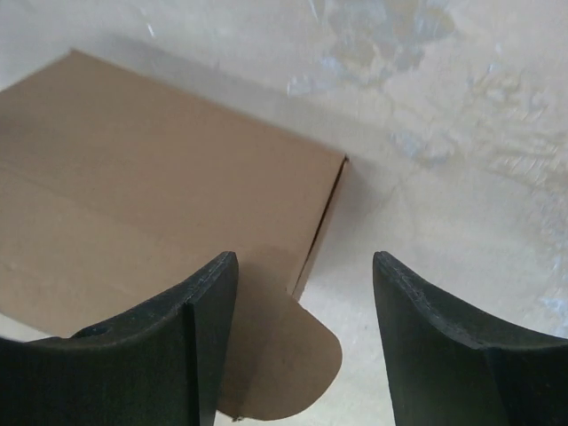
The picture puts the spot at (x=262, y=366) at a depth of 138 mm.
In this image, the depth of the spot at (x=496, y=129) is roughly 244 mm.
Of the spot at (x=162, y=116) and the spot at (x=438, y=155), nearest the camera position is the spot at (x=162, y=116).
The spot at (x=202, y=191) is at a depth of 182 mm.
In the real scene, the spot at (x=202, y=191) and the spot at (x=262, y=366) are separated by 84 mm, point to point.
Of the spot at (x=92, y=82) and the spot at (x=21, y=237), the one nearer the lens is the spot at (x=21, y=237).
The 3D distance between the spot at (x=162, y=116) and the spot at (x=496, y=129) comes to 207 mm.
